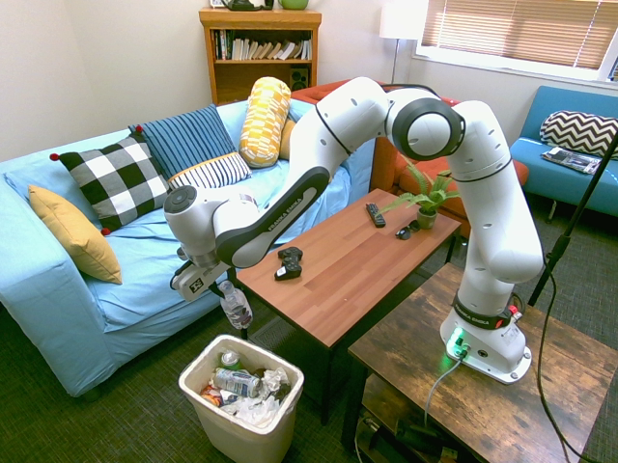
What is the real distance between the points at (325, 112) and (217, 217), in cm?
28.4
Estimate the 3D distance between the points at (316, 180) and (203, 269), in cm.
34.8
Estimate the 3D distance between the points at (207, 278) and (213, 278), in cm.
2.2
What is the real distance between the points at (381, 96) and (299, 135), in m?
0.155
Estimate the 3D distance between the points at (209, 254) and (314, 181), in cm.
28.7
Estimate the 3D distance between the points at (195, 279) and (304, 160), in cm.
37.8
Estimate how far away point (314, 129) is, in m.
0.668
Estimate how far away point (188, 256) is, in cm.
80.7
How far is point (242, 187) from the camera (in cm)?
78.5
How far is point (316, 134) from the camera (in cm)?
66.7
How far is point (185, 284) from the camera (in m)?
0.826
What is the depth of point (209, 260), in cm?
81.5
